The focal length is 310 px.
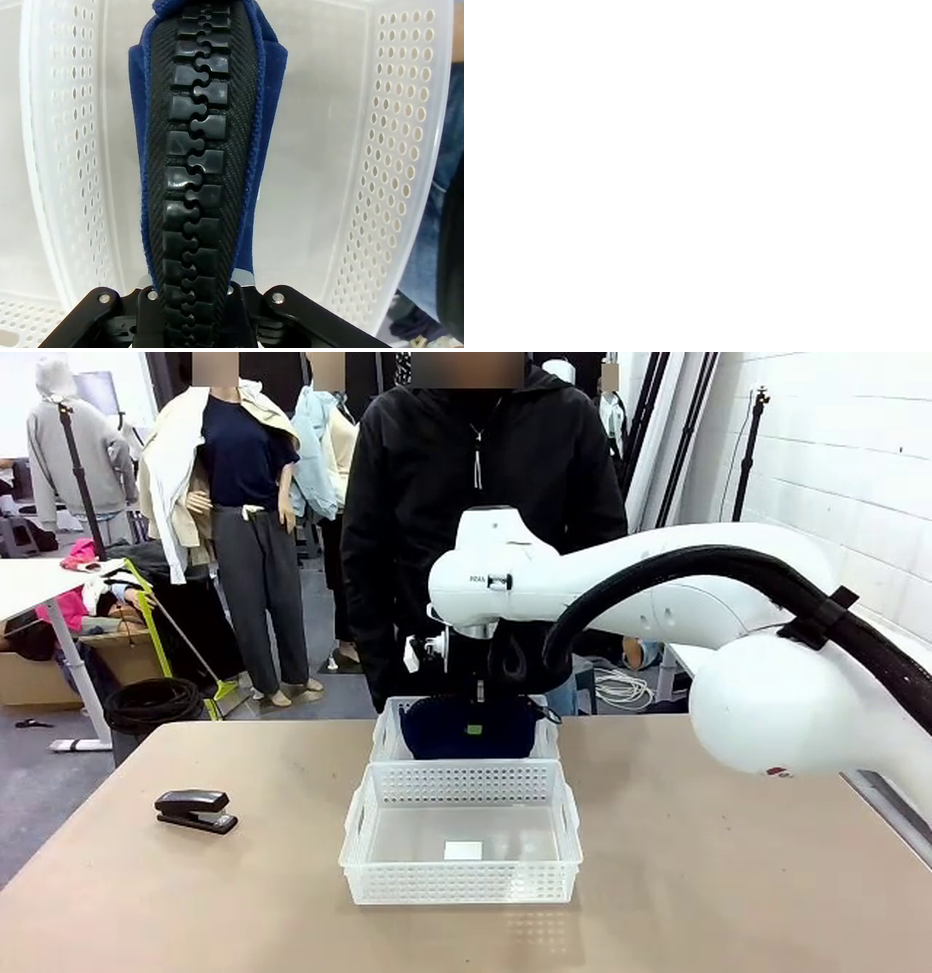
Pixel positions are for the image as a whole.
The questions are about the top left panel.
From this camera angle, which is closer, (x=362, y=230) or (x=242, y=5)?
(x=242, y=5)

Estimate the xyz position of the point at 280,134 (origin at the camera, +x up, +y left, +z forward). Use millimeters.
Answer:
(29, -35, 224)

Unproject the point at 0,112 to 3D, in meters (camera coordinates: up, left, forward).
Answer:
(0.057, 0.208, 0.221)

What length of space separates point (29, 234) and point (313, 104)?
0.285 metres

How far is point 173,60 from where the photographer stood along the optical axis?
0.064 metres

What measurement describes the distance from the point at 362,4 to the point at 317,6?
0.109ft

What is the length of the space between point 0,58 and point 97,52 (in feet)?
0.324

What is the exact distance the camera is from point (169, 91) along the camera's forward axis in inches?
2.52

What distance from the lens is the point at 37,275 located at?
274mm

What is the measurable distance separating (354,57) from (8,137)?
0.970 ft

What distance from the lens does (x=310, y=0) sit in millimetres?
190

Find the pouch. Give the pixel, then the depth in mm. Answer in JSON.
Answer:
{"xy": [202, 139], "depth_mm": 64}

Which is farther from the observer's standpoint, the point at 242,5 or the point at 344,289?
the point at 344,289

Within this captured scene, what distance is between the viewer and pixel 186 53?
0.064m

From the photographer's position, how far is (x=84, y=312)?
8.7cm

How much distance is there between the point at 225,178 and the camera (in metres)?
0.066

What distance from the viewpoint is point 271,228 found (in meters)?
0.244

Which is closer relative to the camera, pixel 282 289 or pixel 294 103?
pixel 282 289
